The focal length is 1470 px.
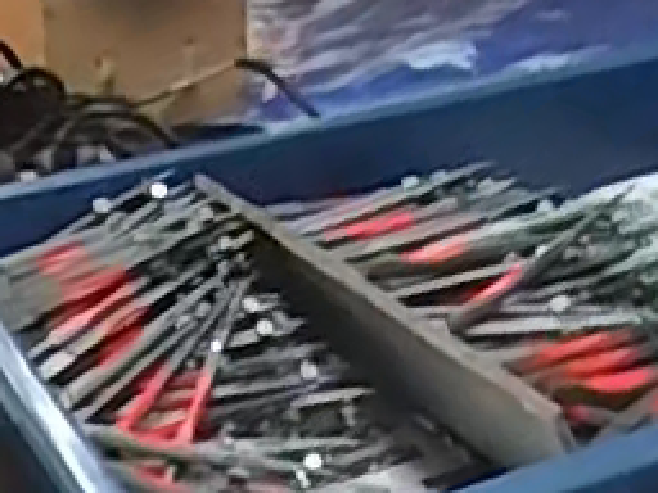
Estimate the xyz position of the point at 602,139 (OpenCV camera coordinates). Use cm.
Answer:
(14.0, -5.4, 77.0)

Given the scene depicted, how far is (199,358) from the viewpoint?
56.4 cm

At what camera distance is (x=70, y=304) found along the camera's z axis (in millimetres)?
572

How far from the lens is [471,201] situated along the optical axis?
0.642m

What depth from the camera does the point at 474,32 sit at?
3.336 ft

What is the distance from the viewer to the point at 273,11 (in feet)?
3.484

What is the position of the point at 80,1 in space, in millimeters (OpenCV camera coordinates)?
(-141, -139, 834)

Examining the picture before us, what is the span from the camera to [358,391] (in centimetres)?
57.8

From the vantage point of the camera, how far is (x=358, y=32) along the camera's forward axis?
1.062 meters

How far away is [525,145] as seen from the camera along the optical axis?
0.756 m

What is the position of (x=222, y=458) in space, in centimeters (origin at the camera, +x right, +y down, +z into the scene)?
(-3.9, 7.7, 53.1)

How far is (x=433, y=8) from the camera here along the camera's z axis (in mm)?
1063
